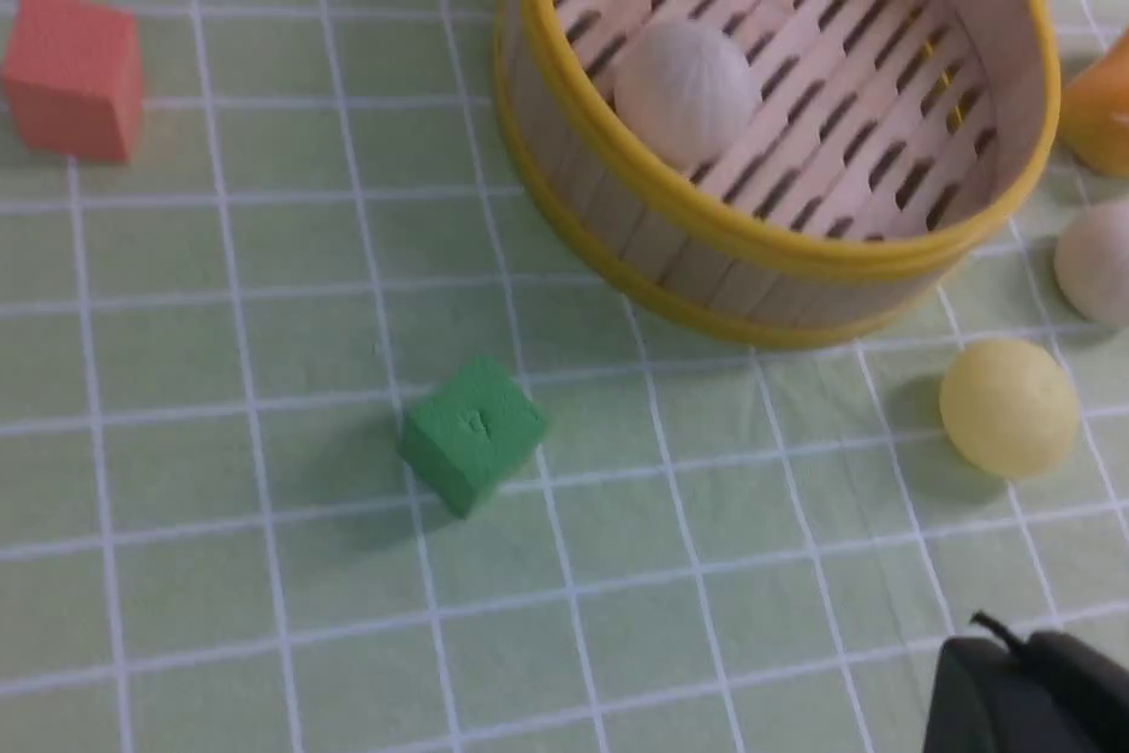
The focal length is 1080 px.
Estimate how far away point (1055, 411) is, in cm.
41.7
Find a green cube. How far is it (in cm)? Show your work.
Pixel: (475, 428)
Endpoints: (421, 481), (518, 387)
Span in pixels = √((518 − 421)² + (481 − 387)²) = 135 px
True span ≈ 4.7 cm
Depth = focal length × true span ÷ span in pixels = 1080 × 4.7 ÷ 135 = 37.6 cm
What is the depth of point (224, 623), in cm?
34.4
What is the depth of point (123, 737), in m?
0.33
